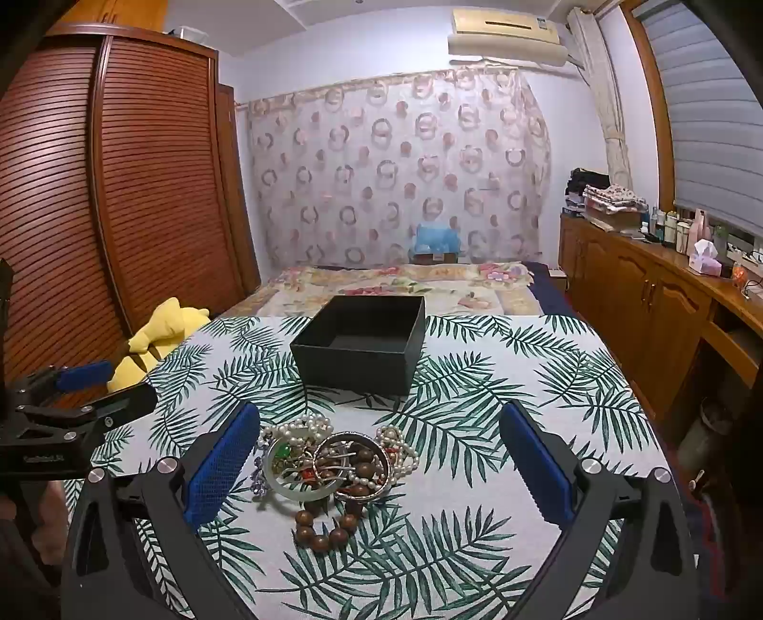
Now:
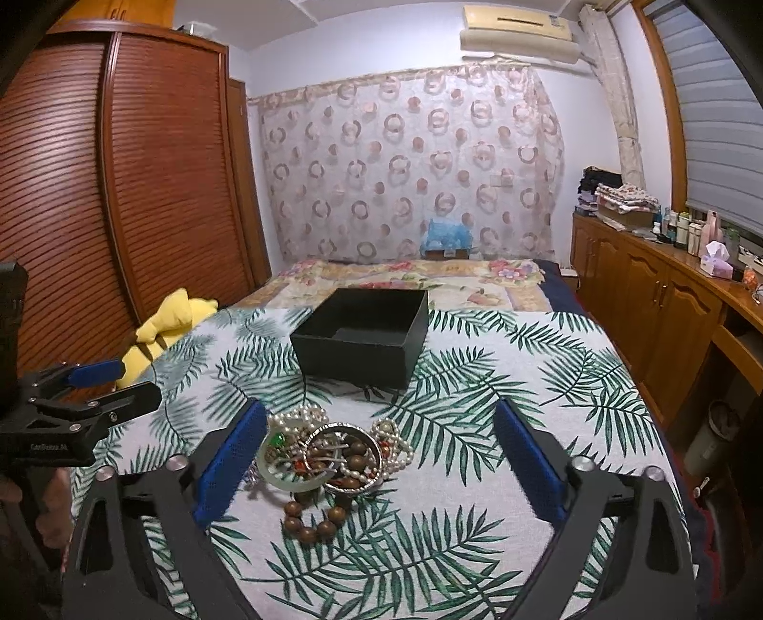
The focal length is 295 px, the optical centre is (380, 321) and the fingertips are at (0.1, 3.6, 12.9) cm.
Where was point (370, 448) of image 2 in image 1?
[377, 455]
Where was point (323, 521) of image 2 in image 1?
[335, 529]
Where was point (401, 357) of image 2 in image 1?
[402, 364]
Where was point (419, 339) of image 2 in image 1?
[418, 345]
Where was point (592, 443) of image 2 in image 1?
[590, 442]
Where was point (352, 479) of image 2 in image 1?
[361, 486]
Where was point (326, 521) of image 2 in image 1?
[338, 529]
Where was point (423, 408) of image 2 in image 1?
[425, 413]
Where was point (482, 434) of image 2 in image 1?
[484, 437]
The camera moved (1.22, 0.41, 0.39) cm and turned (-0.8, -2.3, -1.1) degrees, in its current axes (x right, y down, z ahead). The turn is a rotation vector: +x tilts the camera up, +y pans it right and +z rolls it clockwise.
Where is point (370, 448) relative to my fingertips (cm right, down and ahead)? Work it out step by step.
In image 1: (377, 455)
Lens distortion: small
Corrected for the turn = (377, 455) rotated by (0.8, 2.3, 1.1) degrees = (386, 450)
Shift in x = 386 − 370 = 16 px
Pixels from centre = 386 − 380 = 6 px
Depth = (focal length × move right − pixels from centre × move ahead) ÷ shift = (295 × 1.22 − 6 × 0.39) ÷ 16 = (359.9 − 2.34) ÷ 16 = 357.56 ÷ 16 = 22.3 cm
Right of the camera ≈ -0.7 cm
Down from the camera ≈ 10.3 cm
Offset = (right, down, depth) − fingertips = (-0.7, 10.3, 22.3) − (0.1, 3.6, 12.9) = (-0.8, 6.7, 9.4) cm
Between the fingers? no
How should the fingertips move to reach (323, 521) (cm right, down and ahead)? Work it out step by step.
In image 1: (335, 529)
Lens distortion: significant, but it mostly cancels in the depth
Corrected for the turn = (335, 529) rotated by (0.8, 2.3, 1.1) degrees = (344, 521)
Shift in x = 344 − 323 = 21 px
Pixels from centre = 344 − 380 = -36 px
Depth = (focal length × move right − pixels from centre × move ahead) ÷ shift = (295 × 1.22 − (-36) × 0.39) ÷ 21 = (359.9 − (-14.04)) ÷ 21 = 373.94 ÷ 21 = 17.8 cm
Right of the camera ≈ -4.2 cm
Down from the camera ≈ 14.7 cm
Offset = (right, down, depth) − fingertips = (-4.2, 14.7, 17.8) − (0.1, 3.6, 12.9) = (-4.3, 11.1, 4.9) cm
Between the fingers? no
